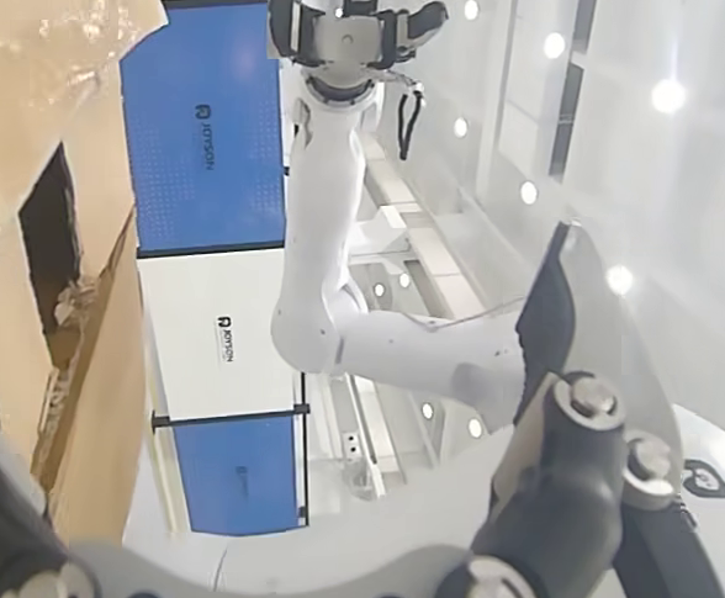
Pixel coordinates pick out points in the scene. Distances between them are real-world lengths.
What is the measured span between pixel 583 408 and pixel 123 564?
63 millimetres

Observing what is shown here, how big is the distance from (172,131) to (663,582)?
328.4cm

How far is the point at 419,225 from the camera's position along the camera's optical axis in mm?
7074

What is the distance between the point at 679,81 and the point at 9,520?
5.243m

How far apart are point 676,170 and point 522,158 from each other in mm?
1581

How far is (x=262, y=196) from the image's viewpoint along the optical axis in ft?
11.160

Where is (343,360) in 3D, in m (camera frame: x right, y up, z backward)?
(-0.024, -0.072, -0.730)

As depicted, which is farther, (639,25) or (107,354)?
(639,25)

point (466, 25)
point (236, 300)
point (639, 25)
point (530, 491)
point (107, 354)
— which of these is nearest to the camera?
point (530, 491)

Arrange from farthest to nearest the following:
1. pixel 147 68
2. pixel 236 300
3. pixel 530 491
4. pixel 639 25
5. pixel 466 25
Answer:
1. pixel 466 25
2. pixel 639 25
3. pixel 236 300
4. pixel 147 68
5. pixel 530 491

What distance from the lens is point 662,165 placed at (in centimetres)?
477.2

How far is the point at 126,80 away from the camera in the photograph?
9.328 feet

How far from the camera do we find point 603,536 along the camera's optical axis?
0.255ft

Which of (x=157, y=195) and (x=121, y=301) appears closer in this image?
(x=121, y=301)

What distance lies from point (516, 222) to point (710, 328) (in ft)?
6.717

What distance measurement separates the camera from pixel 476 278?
21.741 ft

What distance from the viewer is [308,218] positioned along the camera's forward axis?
654 mm

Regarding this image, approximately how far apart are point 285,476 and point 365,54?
4195 millimetres

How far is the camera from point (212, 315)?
3767 mm

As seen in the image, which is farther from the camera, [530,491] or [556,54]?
[556,54]

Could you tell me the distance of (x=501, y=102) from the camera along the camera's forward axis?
600.9cm

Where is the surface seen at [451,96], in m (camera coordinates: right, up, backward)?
(1.020, 2.265, -6.611)

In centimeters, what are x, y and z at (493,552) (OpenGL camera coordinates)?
(1.5, -2.9, -7.5)
